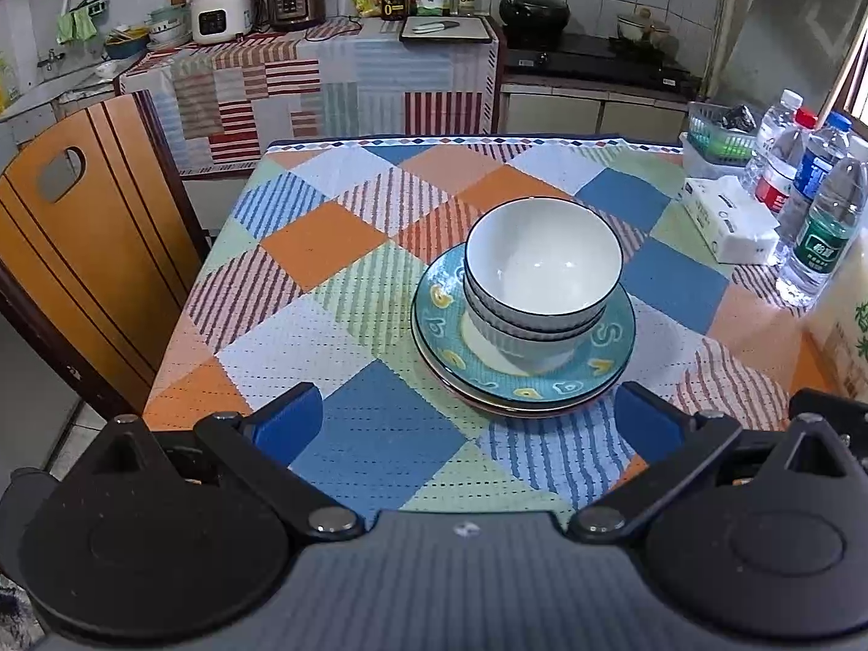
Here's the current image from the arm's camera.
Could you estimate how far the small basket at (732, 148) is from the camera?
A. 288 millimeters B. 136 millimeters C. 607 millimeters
C.

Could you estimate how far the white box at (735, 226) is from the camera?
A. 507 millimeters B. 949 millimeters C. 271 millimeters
A.

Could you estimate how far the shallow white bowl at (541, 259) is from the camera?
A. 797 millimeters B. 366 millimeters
B.

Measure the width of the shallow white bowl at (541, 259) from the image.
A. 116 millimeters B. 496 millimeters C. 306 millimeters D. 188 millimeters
A.

